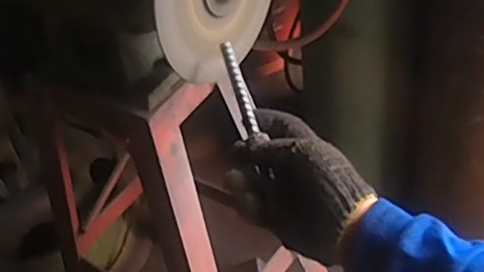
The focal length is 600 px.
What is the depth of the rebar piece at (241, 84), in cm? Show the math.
Edge pixels: (227, 41), (255, 136)
Actual size ~ 10.1 cm
Size in pixels = sqrt((255 - 227)**2 + (136 - 41)**2) = 99 px
Distance = focal length * actual size / size in pixels = 600 * 10.1 / 99 = 61.2 cm
